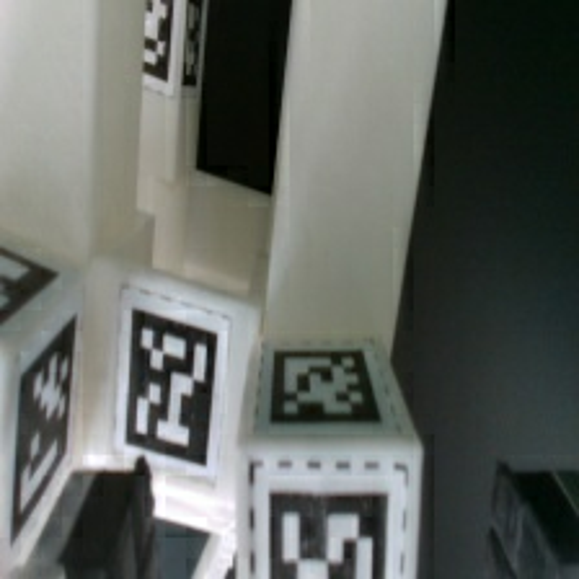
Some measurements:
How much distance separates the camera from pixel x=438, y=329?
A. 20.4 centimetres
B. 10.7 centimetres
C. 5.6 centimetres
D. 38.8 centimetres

A. 20.4 centimetres

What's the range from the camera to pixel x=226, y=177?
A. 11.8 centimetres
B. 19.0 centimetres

B. 19.0 centimetres

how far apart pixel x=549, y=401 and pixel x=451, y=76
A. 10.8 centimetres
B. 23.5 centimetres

A. 10.8 centimetres

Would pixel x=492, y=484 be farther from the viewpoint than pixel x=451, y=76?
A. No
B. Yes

B. Yes

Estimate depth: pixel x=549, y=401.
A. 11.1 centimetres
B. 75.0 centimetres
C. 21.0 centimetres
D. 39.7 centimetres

C. 21.0 centimetres

